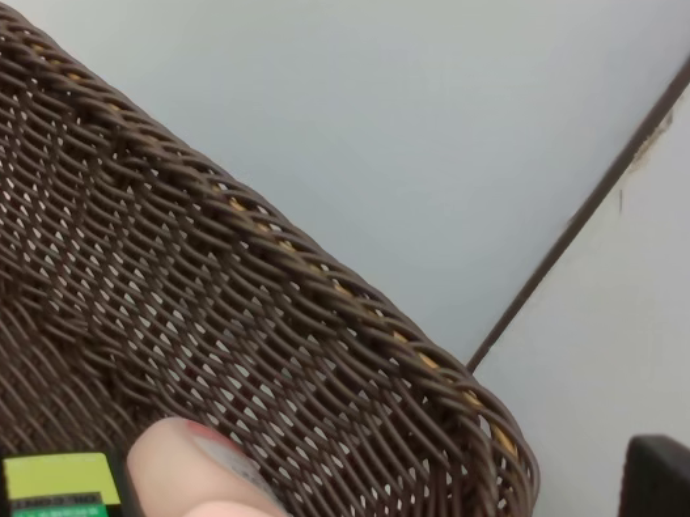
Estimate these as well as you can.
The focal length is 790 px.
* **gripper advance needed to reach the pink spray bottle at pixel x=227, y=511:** 0.060 meters
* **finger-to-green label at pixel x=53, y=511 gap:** 0.118 meters
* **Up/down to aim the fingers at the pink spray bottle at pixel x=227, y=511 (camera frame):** down
